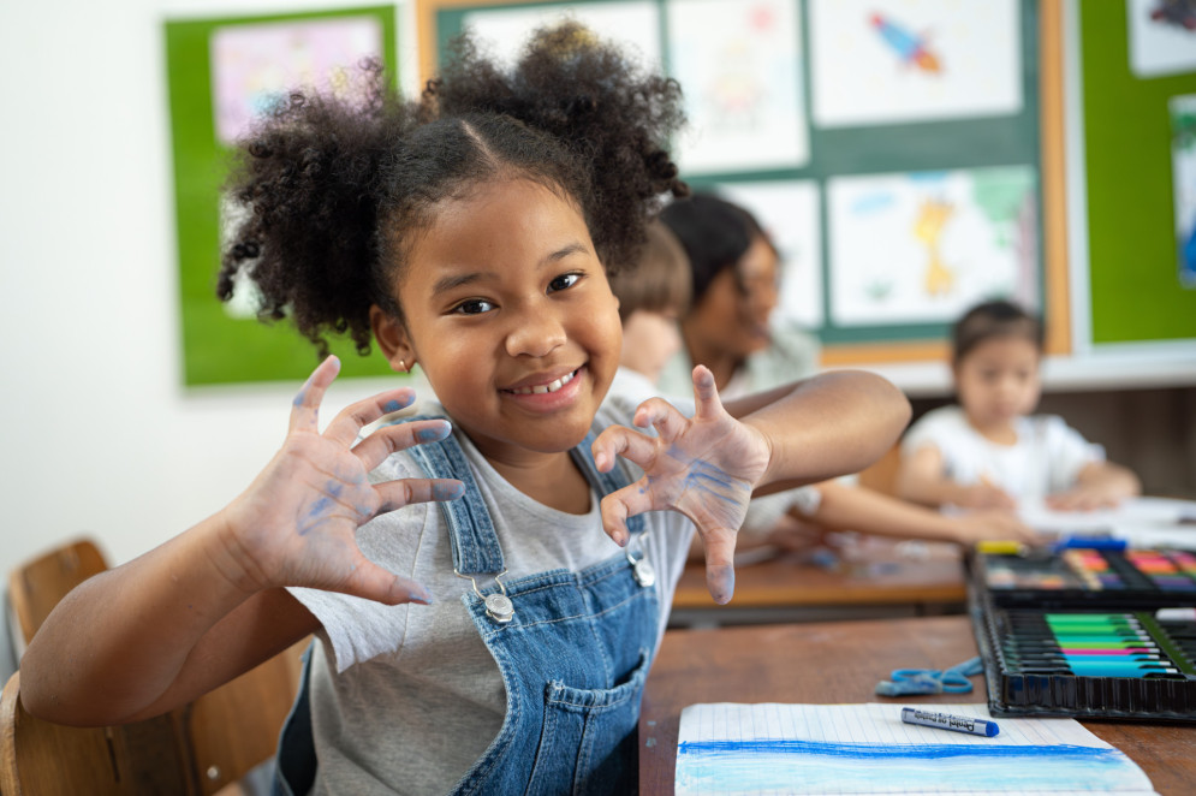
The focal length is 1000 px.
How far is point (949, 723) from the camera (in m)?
0.702
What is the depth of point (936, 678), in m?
0.838
